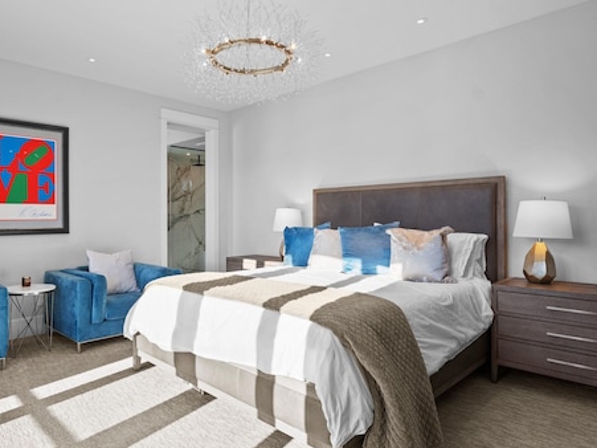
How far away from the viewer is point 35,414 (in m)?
2.40

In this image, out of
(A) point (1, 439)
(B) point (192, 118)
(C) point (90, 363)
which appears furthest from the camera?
(B) point (192, 118)

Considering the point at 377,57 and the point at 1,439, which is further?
the point at 377,57

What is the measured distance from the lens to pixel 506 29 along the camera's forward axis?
11.9 ft

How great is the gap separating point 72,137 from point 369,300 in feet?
11.7

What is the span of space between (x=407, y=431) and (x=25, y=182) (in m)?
3.91

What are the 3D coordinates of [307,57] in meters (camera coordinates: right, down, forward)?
(0.07, -1.55, 4.02)

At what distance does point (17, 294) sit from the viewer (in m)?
3.36

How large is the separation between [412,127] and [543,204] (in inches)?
55.7

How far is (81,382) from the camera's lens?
2.89m

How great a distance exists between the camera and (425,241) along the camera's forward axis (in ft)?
11.0

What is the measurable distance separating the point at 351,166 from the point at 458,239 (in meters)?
1.43

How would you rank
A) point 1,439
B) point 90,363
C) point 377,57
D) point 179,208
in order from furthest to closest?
point 179,208 → point 377,57 → point 90,363 → point 1,439

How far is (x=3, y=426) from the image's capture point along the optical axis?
88.3 inches

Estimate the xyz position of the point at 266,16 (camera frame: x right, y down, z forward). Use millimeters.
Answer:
(-247, -1547, 3191)

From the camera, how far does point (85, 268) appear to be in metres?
4.18

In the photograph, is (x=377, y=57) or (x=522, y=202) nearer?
(x=522, y=202)

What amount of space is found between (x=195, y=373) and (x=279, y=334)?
81 centimetres

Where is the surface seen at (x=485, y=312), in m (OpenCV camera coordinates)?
(1.31, 0.63, 3.14)

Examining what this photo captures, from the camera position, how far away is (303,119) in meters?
4.97

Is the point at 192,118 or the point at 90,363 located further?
the point at 192,118

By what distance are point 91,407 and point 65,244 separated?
7.29 ft

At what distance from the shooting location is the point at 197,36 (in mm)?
3482
